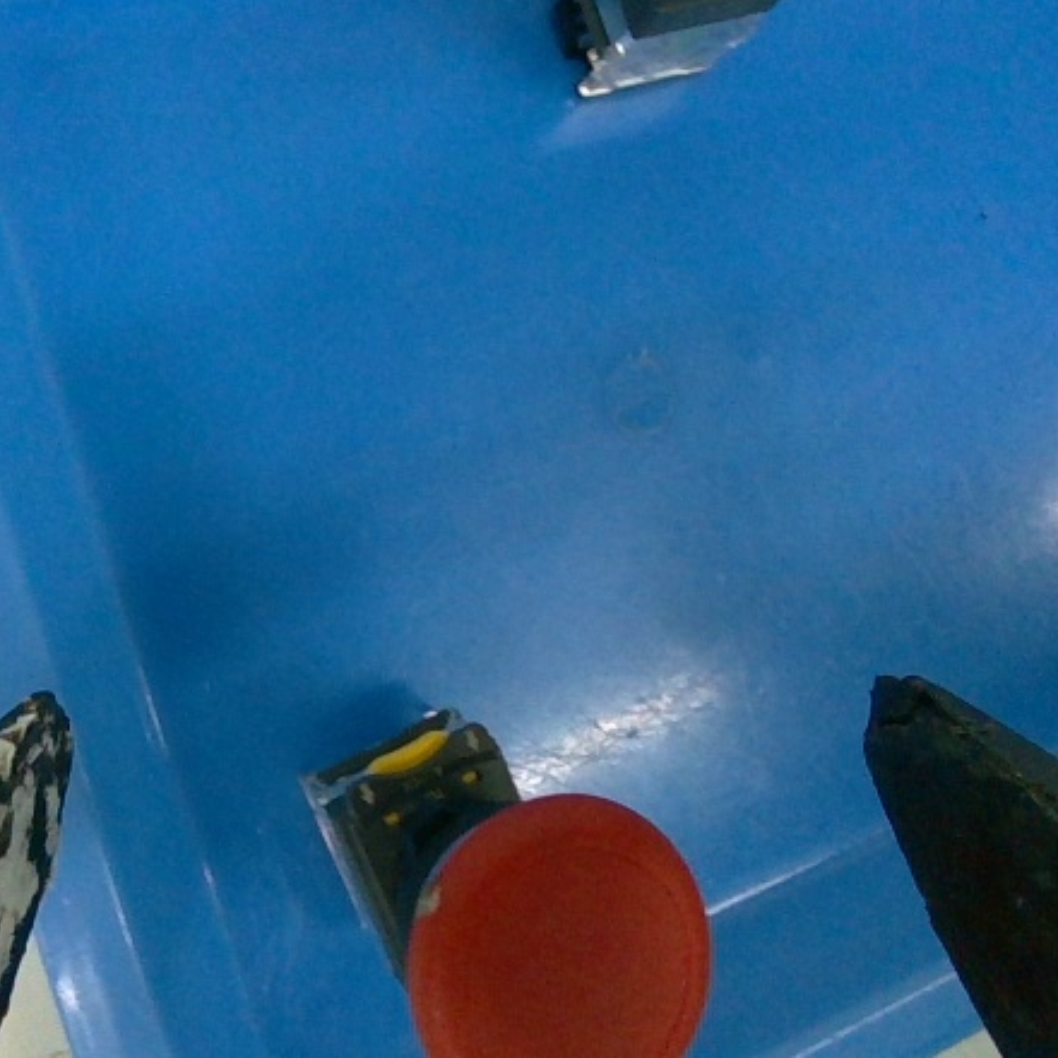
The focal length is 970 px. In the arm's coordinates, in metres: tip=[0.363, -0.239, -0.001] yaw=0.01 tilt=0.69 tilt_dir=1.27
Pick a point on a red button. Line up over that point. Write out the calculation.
Red button: pixel (554, 926)
Where the gripper would land: (340, 679)
Error right in the image ≈ 0.012 m
Error up in the image ≈ -0.025 m
Image right, in the arm's axes = (cos(yaw), sin(yaw)) = (cos(0.01), sin(0.01)) = (1.000, 0.010)
Image up, in the arm's axes = (-sin(yaw), cos(yaw)) = (-0.010, 1.000)
Move = error right * image right + error up * image up = 0.012 * (1.000, 0.010) + (-0.025) * (-0.010, 1.000) = (0.012, -0.025) m
Target = tip + move = (0.363, -0.239) + (0.012, -0.025) = (0.375, -0.264) m
Length of the move = sqrt(0.012^2 + (-0.025)^2) = 0.028 m
Lined up already (within 0.02 m)? 0.028 >= 0.02, so no
